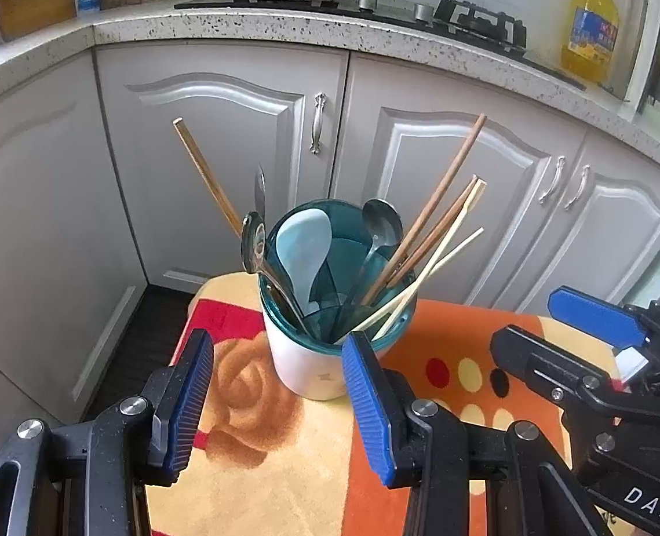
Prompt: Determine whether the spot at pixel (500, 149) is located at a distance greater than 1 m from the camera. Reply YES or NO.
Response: NO

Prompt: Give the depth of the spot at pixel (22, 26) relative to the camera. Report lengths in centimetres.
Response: approx. 41.9 cm

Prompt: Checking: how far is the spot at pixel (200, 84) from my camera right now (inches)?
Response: approx. 19.9 in

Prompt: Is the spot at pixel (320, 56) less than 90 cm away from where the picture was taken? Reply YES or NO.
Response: YES

